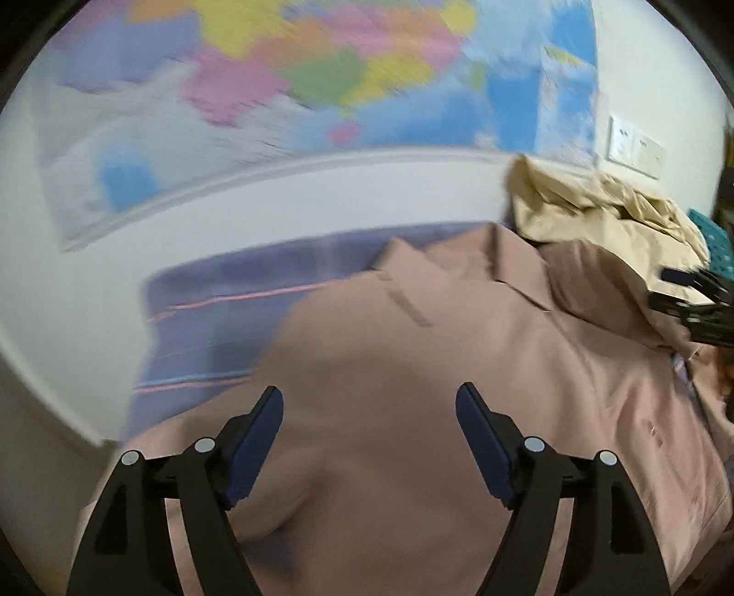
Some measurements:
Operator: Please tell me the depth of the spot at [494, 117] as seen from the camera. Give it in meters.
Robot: 0.261 m
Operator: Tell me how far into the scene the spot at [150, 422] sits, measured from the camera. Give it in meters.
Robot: 0.205 m
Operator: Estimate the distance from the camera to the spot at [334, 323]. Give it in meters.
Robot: 0.247 m
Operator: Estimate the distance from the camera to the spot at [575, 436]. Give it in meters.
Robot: 0.170 m
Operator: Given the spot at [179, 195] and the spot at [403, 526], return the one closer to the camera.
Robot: The spot at [403, 526]
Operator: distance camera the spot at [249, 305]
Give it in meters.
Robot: 0.324 m
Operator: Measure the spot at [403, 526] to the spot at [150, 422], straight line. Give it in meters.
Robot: 0.246 m
